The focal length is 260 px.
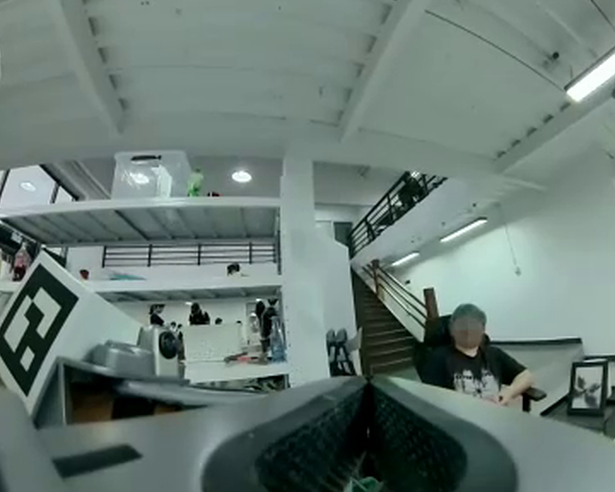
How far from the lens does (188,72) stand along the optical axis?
5.545 feet

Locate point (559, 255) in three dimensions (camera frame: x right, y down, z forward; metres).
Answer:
(3.575, 0.114, 2.597)

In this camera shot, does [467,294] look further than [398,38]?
Yes

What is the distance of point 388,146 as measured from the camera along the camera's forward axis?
7.695 ft

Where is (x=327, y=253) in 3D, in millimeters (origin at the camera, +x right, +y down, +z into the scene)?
(308, 123, 4172)

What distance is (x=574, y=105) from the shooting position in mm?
1460

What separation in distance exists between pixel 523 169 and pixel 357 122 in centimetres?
269.3

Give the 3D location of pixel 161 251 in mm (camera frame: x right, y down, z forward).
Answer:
(-3963, 141, 6891)

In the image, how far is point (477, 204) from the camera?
12.655 ft

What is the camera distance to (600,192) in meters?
1.958

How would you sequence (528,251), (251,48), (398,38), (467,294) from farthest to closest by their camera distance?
(467,294) → (528,251) → (251,48) → (398,38)

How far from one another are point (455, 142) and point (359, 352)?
3312mm

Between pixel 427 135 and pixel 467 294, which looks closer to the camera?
pixel 427 135

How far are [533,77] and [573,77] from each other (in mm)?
403

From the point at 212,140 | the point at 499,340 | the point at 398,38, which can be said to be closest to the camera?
the point at 398,38

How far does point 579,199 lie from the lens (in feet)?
7.419

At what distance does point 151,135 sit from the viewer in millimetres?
2067

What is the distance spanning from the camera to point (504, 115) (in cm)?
189.5

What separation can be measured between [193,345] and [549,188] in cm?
464.8

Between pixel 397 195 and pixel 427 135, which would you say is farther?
pixel 397 195

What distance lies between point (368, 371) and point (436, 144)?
3.296 meters

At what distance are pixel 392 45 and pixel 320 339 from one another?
1904 millimetres

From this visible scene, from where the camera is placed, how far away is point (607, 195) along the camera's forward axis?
1.868 meters
